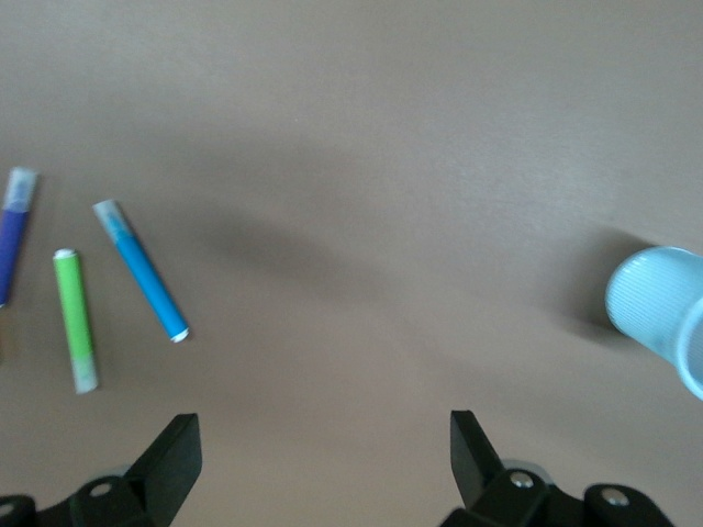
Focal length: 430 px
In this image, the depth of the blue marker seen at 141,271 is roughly 353 mm.
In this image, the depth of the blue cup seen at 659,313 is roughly 282 mm.
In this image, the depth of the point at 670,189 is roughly 324 mm.
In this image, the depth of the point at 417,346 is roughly 366 mm.
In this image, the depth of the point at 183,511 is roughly 422 mm.
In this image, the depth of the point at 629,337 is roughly 353 mm.
